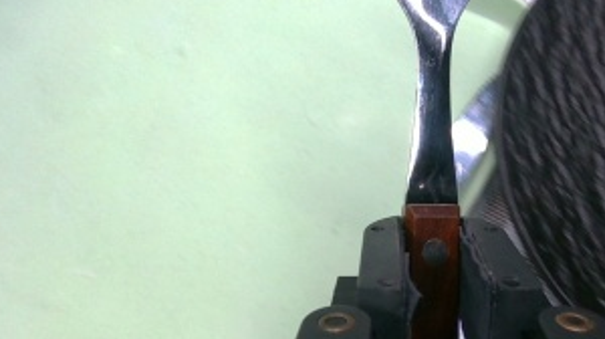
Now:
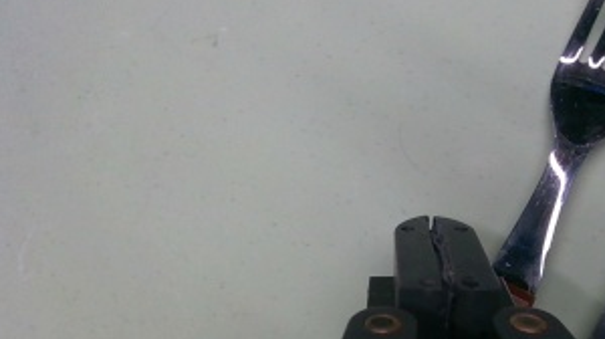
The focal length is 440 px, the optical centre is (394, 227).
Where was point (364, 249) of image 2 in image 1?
[280, 171]
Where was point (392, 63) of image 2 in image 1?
[297, 56]
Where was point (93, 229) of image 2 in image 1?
[93, 170]
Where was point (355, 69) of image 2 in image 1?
[274, 60]
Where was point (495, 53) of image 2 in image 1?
[361, 49]
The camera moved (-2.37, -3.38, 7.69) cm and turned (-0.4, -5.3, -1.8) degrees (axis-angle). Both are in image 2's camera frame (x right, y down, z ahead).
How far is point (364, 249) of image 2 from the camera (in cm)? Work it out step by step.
Match in image 1: (280, 171)
Lens distortion: small
Corrected for the turn = (280, 171) rotated by (0.4, 5.3, 1.8) degrees = (324, 166)
Shift in y = 166 - 249 = -83 px
Pixels from centre = 166 - 227 = -61 px
Depth = (focal length * move down - pixels from centre * move ahead) / shift = (440 * (-3.38) - (-61) * 7.69) / (-83) = (-1487.2 - (-469.09)) / (-83) = -1018.11 / (-83) = 12.3 cm
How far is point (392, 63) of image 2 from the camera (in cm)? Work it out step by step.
Match in image 1: (297, 56)
Lens distortion: small
Corrected for the turn = (297, 56) rotated by (0.4, 5.3, 1.8) degrees = (344, 53)
Shift in x = 344 - 392 = -48 px
Pixels from centre = 344 - 394 = -50 px
Depth = (focal length * move right - pixels from centre * move ahead) / shift = (440 * (-2.37) - (-50) * 7.69) / (-48) = (-1042.8 - (-384.5)) / (-48) = -658.3 / (-48) = 13.7 cm
